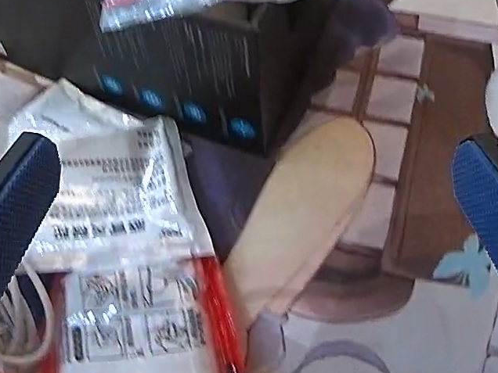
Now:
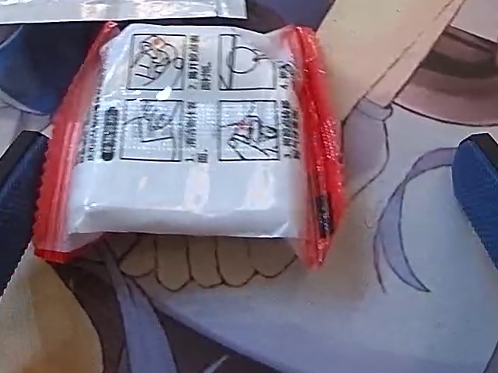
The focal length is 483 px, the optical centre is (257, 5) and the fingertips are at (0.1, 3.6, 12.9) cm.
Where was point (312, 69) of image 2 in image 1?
[213, 287]
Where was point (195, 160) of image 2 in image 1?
[136, 354]
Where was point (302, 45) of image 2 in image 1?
[205, 269]
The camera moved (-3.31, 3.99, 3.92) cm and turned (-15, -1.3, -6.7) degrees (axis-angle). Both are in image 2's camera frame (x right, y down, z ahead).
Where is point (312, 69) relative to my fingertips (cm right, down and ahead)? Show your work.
In image 1: (213, 287)
Lens distortion: too large to triangulate
Depth by eye ≈ 11.7 cm
Right of the camera = (x − centre x) × depth / focal length = (312 − 257) × 11.7 / 483 = 1.3 cm
Down from the camera = (y − centre y) × depth / focal length = (69 − 5) × 11.7 / 483 = 1.6 cm
Offset = (right, down, depth) − fingertips = (1.3, 1.6, 11.7) − (0.1, 3.6, 12.9) = (1.2, -2.0, -1.2) cm
Between the fingers? no
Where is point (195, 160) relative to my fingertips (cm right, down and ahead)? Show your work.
In image 1: (136, 354)
Lens distortion: too large to triangulate
Depth by eye ≈ 9.3 cm
Right of the camera = (x − centre x) × depth / focal length = (195 − 257) × 9.3 / 483 = -1.2 cm
Down from the camera = (y − centre y) × depth / focal length = (160 − 5) × 9.3 / 483 = 3.0 cm
Offset = (right, down, depth) − fingertips = (-1.2, 3.0, 9.3) − (0.1, 3.6, 12.9) = (-1.3, -0.6, -3.6) cm
Between the fingers? maybe
